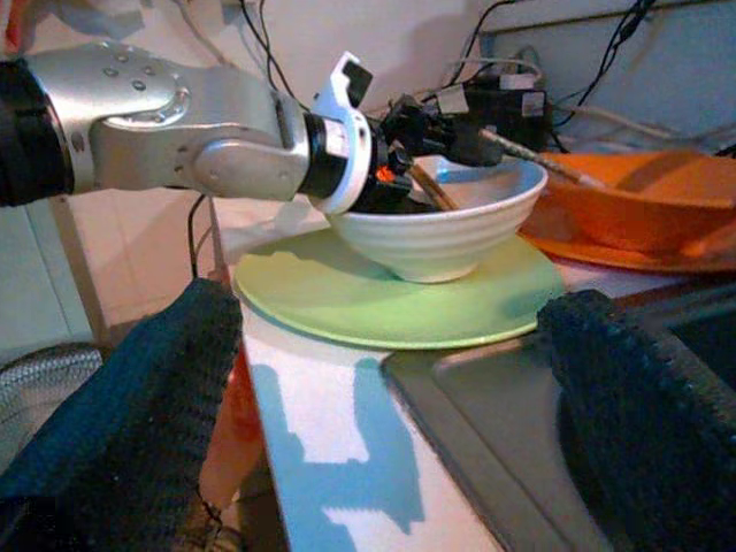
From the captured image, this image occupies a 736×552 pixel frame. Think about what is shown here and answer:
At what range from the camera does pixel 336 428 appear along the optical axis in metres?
0.21

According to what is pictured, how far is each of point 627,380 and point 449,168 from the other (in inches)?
12.75

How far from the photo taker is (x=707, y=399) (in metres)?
0.06

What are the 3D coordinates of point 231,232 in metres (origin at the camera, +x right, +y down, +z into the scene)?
(-0.142, -0.039, 0.480)

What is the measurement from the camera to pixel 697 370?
66mm

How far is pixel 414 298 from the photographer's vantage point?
1.011 feet

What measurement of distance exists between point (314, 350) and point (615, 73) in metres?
0.58

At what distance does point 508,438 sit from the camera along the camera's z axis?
0.658ft

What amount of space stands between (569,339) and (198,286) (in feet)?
0.24

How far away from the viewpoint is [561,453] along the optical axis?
0.20 meters

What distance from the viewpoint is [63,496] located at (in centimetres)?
5.0

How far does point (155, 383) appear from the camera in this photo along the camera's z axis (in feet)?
0.21

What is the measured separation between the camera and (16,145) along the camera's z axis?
185 mm

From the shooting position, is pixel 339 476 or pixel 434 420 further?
pixel 434 420

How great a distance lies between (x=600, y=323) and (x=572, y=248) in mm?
323

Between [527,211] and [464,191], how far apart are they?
87 mm

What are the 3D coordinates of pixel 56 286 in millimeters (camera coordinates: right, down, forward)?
(-574, 31, 844)

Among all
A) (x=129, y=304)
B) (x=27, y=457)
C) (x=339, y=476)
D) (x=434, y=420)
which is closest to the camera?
(x=27, y=457)

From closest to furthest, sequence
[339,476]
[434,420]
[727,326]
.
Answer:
[339,476] → [434,420] → [727,326]

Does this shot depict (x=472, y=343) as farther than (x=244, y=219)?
No

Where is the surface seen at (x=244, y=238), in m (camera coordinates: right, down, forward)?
(-0.124, -0.032, 0.461)

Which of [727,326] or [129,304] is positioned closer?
[727,326]

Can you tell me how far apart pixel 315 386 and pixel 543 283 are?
0.559ft
